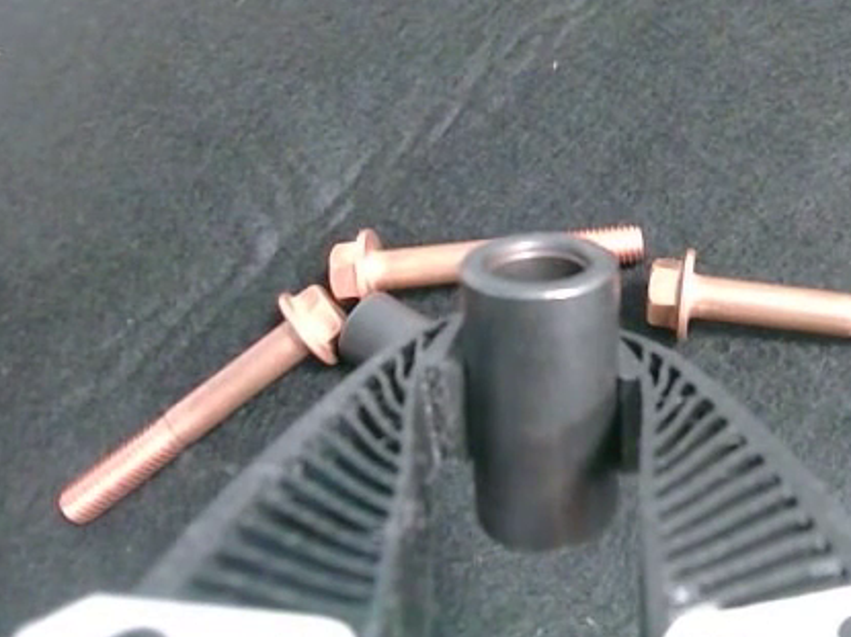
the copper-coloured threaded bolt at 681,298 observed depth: 20.8 centimetres
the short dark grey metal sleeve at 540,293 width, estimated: 1.9 centimetres
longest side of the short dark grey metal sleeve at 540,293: 4.1 centimetres
